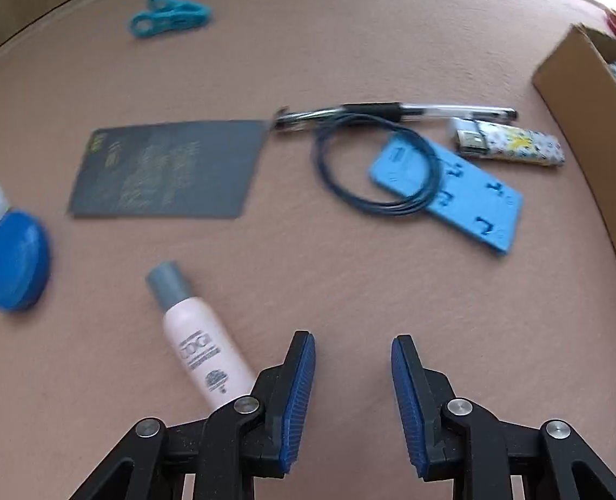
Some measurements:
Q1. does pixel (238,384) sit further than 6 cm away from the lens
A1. yes

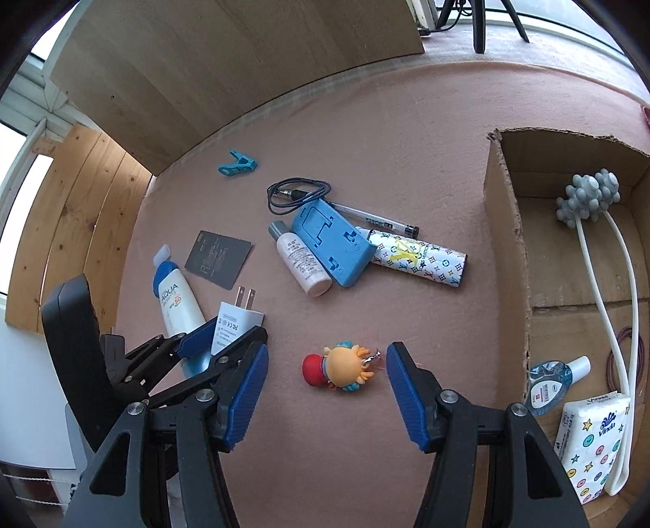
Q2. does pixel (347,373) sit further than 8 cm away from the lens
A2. yes

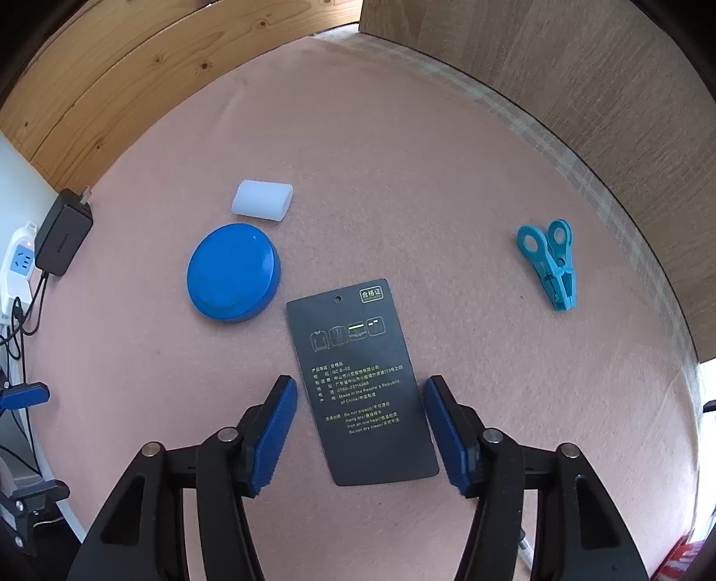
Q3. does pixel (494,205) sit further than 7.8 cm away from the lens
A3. yes

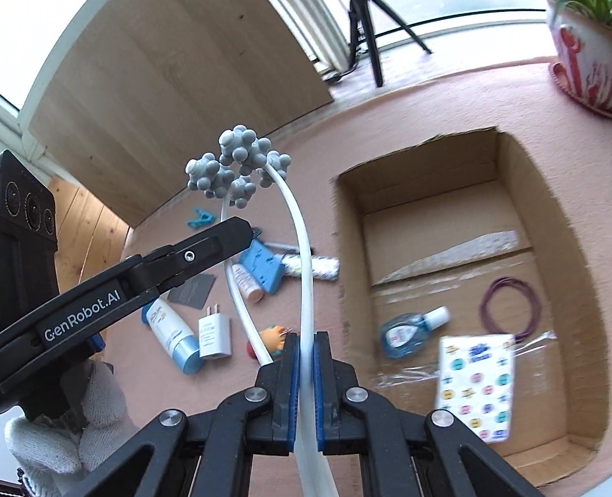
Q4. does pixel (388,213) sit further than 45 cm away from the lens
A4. no

